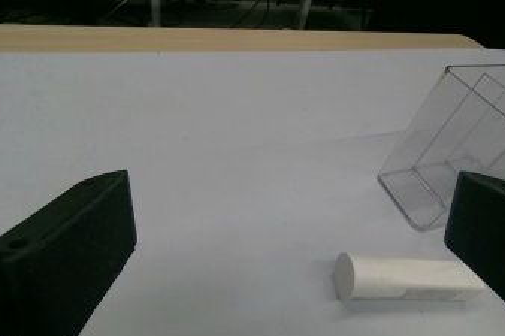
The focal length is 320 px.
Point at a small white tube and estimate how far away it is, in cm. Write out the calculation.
Position in the image: (368, 278)
Edge pixels: (409, 260), (409, 297)
Size in pixels = 297 - 260 = 37 px
Physical size ≈ 2.2 cm
Depth = focal length * physical size / size in pixels = 320 * 2.2 / 37 = 19.0 cm
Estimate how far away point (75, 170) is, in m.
0.215
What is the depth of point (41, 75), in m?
0.273
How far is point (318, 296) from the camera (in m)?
0.191
